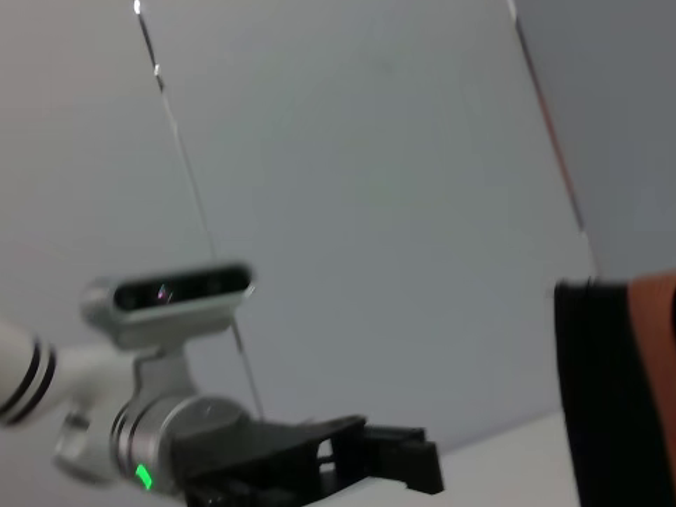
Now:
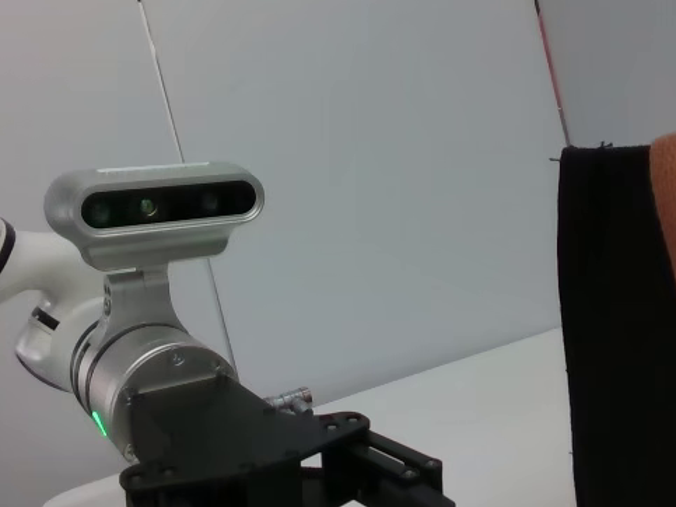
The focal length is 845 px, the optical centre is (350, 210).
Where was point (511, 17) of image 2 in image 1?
[520, 103]
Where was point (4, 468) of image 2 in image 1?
out of view
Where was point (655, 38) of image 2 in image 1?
[657, 121]
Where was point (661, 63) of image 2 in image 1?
[665, 144]
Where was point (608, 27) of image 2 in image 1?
[612, 110]
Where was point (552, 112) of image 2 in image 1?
[565, 190]
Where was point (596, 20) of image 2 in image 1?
[601, 104]
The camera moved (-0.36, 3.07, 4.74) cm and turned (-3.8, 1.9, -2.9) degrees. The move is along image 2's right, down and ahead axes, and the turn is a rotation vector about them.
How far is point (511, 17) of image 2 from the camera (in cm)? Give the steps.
Same point in image 1: (520, 103)
Lens distortion: small
With the camera's turn undone = (520, 103) rotated by (3.8, -1.9, 2.9) degrees = (499, 54)
Parallax in y = 54 − 17 = 37 px
Pixels from centre = 54 − 210 = -156 px
Depth = (focal length × move down − pixels from centre × move ahead) / parallax = (845 × 3.07 − (-156) × 4.74) / 37 = (2594.15 − (-739.44)) / 37 = 3333.59 / 37 = 90.1 cm
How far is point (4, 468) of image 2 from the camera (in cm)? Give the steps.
Same point in image 1: out of view, so can't triangulate
Depth ≈ 81.1 cm
